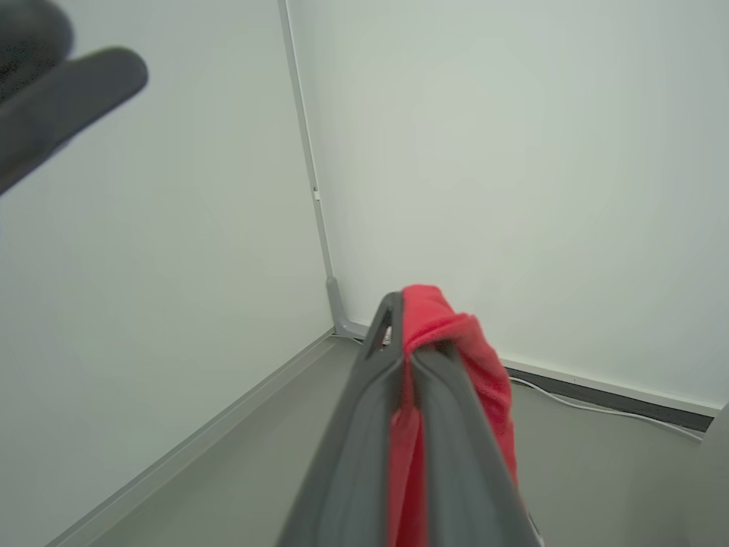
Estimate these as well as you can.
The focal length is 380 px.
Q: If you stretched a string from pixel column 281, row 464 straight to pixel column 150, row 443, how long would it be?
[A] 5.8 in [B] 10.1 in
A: B
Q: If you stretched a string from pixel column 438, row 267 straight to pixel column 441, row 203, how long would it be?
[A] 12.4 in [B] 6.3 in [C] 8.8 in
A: B
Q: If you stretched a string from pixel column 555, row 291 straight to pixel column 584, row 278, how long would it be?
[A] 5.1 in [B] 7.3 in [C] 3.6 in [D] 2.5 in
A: D
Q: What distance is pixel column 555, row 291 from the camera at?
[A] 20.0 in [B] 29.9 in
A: B
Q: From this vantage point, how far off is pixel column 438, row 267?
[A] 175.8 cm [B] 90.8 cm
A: B
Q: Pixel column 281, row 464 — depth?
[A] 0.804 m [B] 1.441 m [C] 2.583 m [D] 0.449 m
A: A
